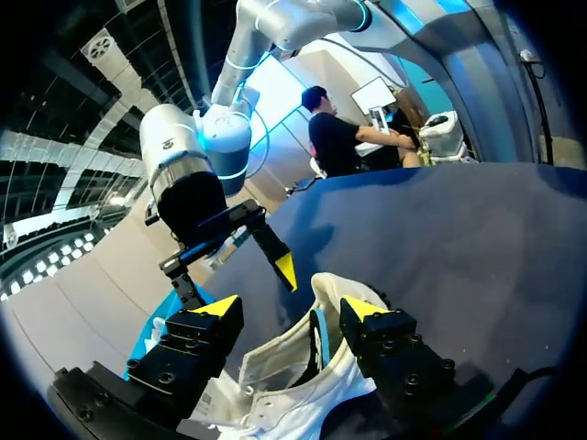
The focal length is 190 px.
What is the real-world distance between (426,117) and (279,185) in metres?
2.135

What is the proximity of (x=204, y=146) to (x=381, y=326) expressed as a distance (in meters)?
0.334

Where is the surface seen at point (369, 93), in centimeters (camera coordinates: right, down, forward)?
(95.8, -162.0, 187.6)

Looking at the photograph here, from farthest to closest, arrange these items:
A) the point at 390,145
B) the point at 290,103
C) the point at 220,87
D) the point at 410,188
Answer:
the point at 290,103
the point at 390,145
the point at 220,87
the point at 410,188

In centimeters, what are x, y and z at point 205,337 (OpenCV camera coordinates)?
(-3.8, 5.0, 6.9)

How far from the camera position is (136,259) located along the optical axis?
1.856 m

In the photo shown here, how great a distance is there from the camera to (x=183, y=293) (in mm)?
165

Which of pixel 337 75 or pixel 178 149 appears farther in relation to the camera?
pixel 337 75

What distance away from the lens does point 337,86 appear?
2054mm

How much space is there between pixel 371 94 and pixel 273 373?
104.17 inches

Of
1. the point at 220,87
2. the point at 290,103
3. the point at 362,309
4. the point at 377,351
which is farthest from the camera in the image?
the point at 290,103

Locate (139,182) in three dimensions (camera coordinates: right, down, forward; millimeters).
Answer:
(-4259, -1157, 4114)

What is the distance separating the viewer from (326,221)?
0.504 meters

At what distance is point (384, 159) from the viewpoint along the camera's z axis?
1.109 m

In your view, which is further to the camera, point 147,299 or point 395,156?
point 147,299

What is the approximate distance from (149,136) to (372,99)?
8.289 feet

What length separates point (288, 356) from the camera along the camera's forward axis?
6.27 inches

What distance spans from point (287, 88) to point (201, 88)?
11.792 feet

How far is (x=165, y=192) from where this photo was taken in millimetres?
134

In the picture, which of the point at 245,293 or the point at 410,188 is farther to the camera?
the point at 245,293

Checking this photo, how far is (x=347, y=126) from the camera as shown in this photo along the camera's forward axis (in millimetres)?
1075

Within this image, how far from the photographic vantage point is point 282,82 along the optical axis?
1422mm

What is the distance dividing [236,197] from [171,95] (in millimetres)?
3783
